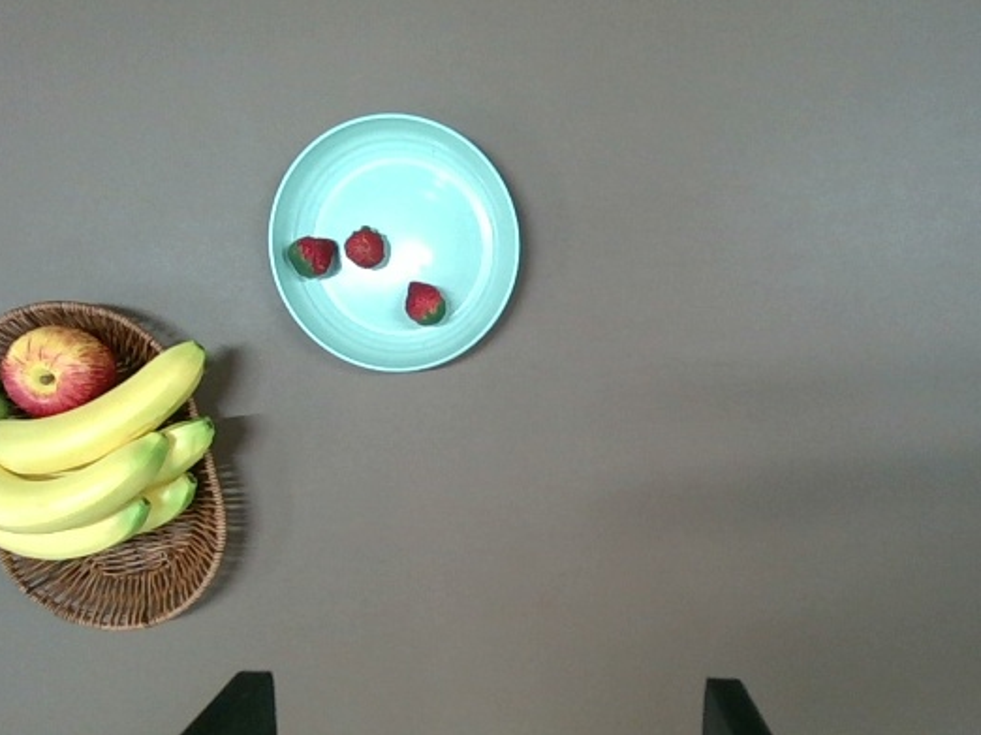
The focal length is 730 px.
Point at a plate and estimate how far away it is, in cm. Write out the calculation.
Location: (399, 173)
Endpoints: (394, 113), (394, 371)
Size in the image = 371 − 113 = 258 px
Real size ≈ 19.9 cm
Distance from the camera = focal length × real size / size in the image = 730 × 19.9 / 258 = 56.3 cm
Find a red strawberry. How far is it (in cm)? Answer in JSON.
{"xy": [423, 303], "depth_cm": 57.2}
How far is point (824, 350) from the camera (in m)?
0.616
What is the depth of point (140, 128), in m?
0.581
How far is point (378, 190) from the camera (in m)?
0.586
